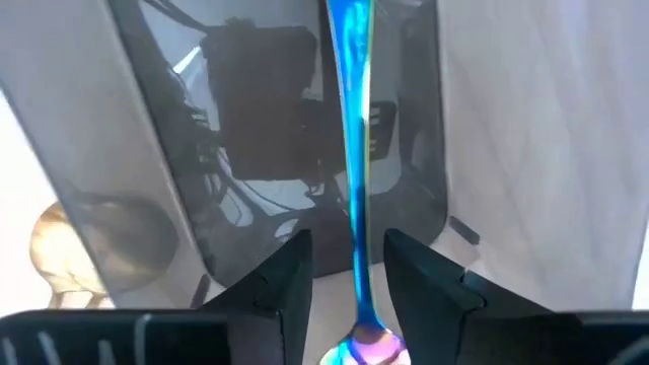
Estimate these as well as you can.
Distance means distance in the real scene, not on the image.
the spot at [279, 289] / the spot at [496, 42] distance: 0.14 m
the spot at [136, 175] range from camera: 0.14 m
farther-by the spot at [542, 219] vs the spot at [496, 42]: 0.04 m
